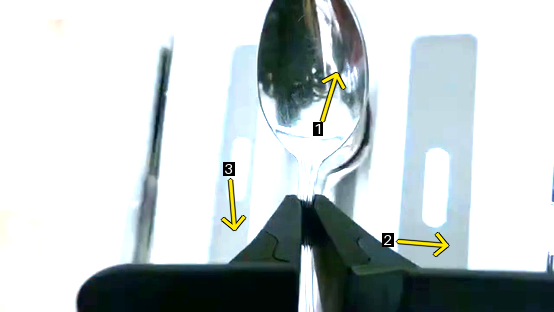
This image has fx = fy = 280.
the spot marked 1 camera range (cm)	11
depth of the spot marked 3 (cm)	19
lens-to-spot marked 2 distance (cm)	14
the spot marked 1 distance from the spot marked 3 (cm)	12
